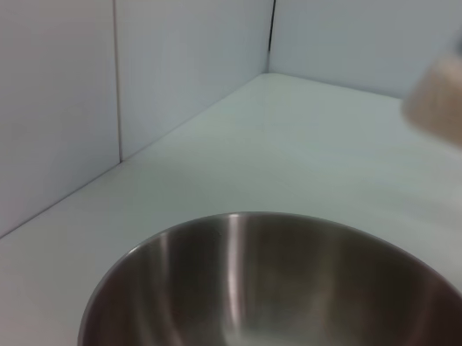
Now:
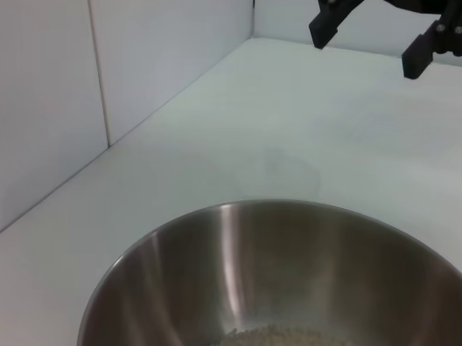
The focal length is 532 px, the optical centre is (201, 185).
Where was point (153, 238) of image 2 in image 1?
[162, 238]
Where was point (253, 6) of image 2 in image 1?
[267, 43]
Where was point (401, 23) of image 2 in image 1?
[408, 67]
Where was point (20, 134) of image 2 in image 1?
[40, 140]
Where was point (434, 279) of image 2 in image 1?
[430, 296]
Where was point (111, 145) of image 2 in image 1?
[123, 160]
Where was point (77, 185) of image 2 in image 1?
[88, 195]
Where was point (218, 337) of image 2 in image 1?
[218, 344]
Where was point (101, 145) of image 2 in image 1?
[114, 159]
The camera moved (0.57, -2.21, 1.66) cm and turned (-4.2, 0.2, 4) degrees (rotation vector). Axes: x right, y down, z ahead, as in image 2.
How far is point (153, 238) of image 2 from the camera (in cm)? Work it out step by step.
Same point in image 1: (162, 238)
Lens distortion: small
Corrected for the turn = (162, 238) rotated by (4.2, -0.2, -4) degrees = (163, 202)
Shift in y = 202 - 238 = -36 px
Pixels from centre = 202 - 185 = 17 px
Depth = (focal length × move down - pixels from centre × move ahead) / shift = (532 × (-2.21) - 17 × 1.66) / (-36) = (-1175.72 - 28.22) / (-36) = -1203.94 / (-36) = 33.4 cm
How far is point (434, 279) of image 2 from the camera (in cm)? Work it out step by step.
Same point in image 1: (430, 296)
Lens distortion: small
Corrected for the turn = (430, 296) rotated by (4.2, -0.2, -4) degrees = (431, 240)
Shift in y = 240 - 279 = -39 px
Pixels from centre = 240 - 185 = 55 px
Depth = (focal length × move down - pixels from centre × move ahead) / shift = (532 × (-2.21) - 55 × 1.66) / (-39) = (-1175.72 - 91.3) / (-39) = -1267.02 / (-39) = 32.5 cm
